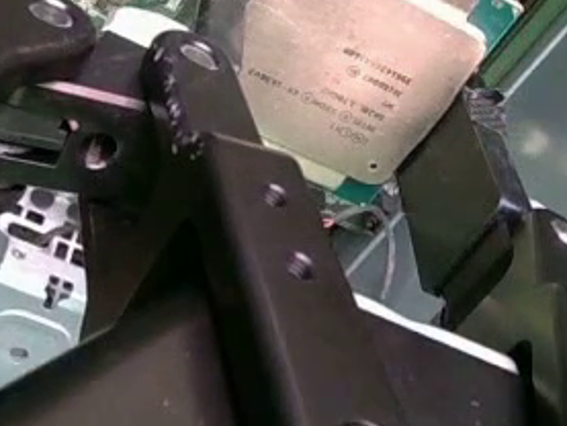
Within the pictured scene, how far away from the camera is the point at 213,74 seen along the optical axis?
0.110 meters

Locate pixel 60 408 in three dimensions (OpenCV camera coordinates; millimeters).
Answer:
(-17, 15, 64)

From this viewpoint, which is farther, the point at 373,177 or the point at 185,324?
the point at 373,177

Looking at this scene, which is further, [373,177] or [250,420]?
[373,177]

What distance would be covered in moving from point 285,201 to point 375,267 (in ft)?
0.844

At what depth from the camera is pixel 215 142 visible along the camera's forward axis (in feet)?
0.302

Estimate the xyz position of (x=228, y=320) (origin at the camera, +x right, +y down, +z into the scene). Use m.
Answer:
(-0.005, 0.010, 0.077)

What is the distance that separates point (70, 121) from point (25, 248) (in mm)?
172

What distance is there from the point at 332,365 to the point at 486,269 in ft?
0.198

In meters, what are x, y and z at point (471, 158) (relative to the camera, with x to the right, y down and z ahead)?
(0.032, -0.009, 0.138)

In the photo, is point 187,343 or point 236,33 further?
point 236,33

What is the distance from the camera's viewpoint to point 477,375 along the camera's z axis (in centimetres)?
9.3

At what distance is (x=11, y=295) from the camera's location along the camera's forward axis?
0.263 metres

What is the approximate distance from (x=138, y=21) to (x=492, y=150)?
0.063 m

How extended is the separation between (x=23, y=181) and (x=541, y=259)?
71 mm

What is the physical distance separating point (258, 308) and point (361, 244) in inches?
11.27

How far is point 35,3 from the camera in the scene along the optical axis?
0.103 metres

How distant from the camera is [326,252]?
0.085 metres

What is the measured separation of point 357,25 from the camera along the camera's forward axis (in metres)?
0.138

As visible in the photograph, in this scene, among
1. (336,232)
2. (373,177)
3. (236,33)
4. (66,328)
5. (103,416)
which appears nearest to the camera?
(103,416)

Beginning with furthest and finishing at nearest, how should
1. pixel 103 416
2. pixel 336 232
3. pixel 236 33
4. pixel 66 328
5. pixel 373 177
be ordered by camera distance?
pixel 336 232
pixel 66 328
pixel 373 177
pixel 236 33
pixel 103 416

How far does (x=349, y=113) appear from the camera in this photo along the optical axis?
0.150 m

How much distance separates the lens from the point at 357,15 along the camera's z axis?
5.38 inches
